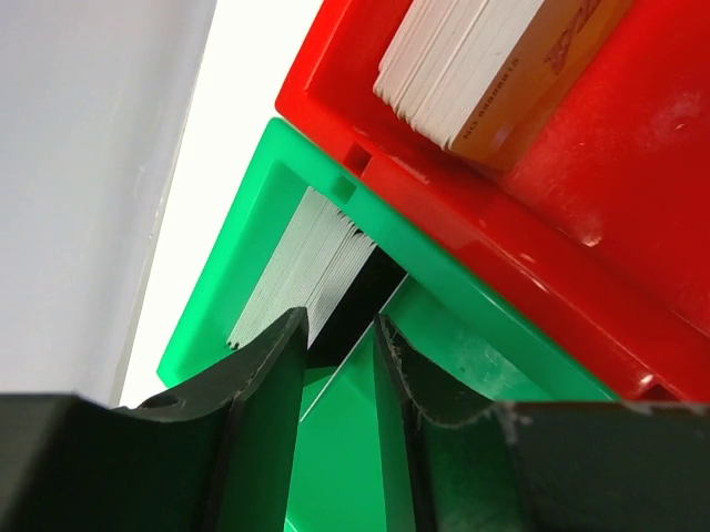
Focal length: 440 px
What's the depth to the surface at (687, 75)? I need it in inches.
It's 5.4 inches away.

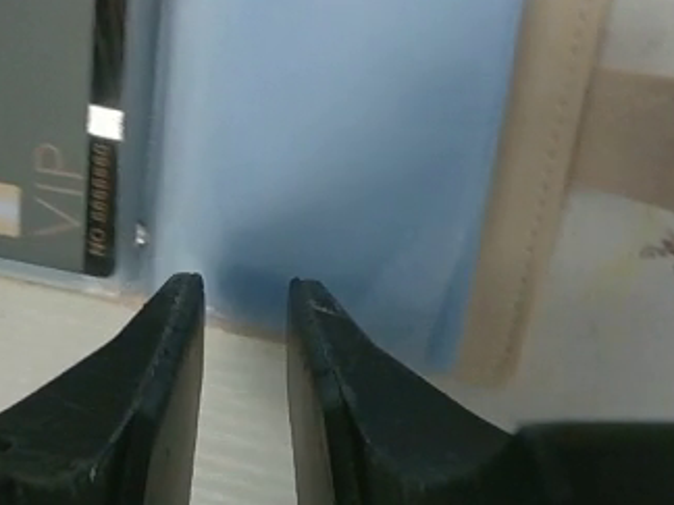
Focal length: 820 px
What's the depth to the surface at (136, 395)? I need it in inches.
It's 3.5 inches away.

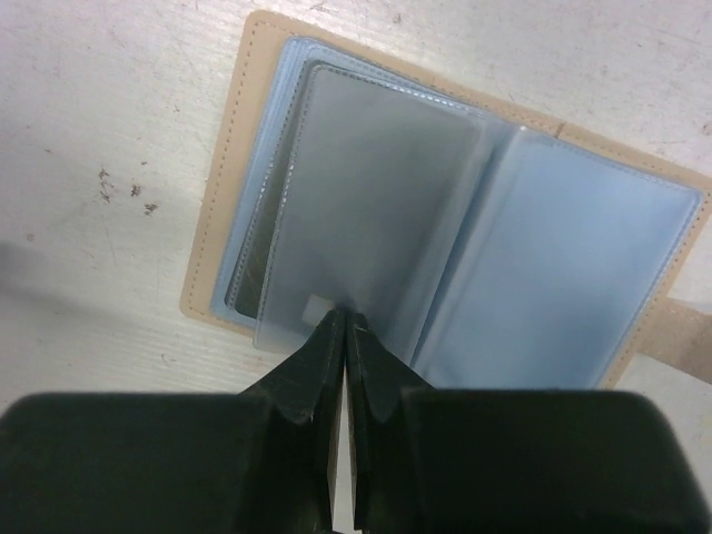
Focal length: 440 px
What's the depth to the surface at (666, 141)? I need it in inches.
It's 5.5 inches away.

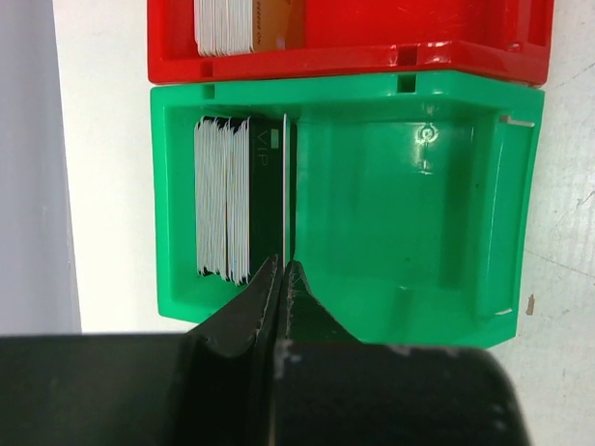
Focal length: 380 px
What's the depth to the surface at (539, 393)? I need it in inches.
It's 8.6 inches away.

